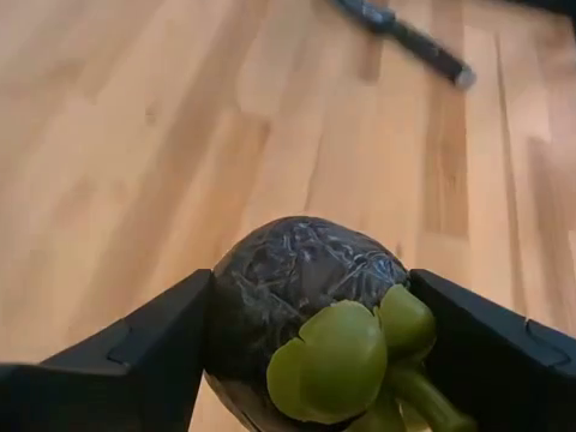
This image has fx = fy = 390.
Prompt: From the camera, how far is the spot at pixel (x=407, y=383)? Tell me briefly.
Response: The camera is 0.08 metres from the spot at pixel (x=407, y=383).

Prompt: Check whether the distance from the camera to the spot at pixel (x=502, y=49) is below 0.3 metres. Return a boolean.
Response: False

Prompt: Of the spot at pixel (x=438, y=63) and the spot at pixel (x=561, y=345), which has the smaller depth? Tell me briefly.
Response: Going with the spot at pixel (x=561, y=345).

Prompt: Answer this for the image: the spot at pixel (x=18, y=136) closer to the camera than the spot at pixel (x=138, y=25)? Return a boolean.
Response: True

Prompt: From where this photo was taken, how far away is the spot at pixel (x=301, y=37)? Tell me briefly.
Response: The camera is 0.40 metres from the spot at pixel (x=301, y=37).

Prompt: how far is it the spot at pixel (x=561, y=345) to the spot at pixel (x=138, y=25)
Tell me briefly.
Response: 0.42 metres

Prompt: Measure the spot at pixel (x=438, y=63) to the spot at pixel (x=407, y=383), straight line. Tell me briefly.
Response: About 0.39 metres, straight-line.

